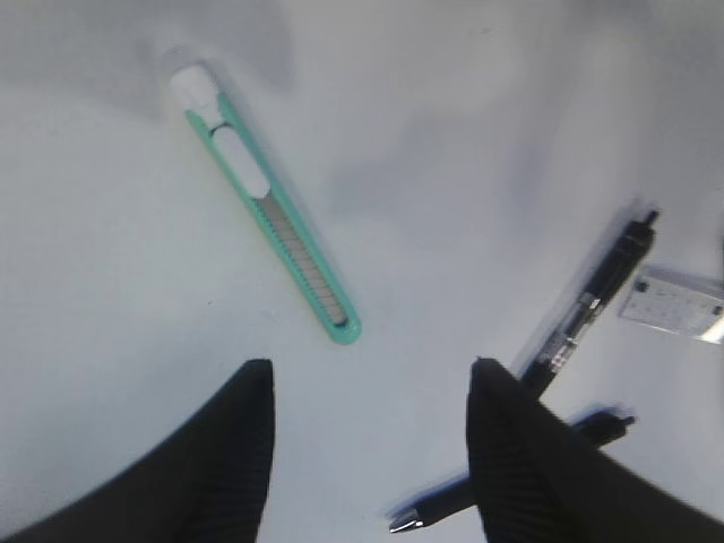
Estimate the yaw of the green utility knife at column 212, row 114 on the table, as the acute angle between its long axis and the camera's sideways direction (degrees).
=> 62
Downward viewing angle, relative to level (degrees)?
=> 63
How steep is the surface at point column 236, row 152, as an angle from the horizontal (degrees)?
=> 5
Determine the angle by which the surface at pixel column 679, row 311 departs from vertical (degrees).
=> 89
